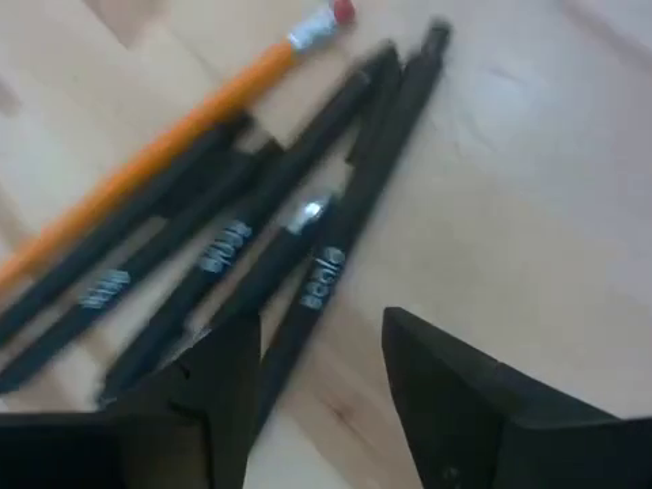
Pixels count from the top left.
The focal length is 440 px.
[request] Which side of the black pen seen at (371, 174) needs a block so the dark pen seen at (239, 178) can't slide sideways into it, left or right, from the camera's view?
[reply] Left.
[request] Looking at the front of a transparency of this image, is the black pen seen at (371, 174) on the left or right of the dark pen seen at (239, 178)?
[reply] Right.
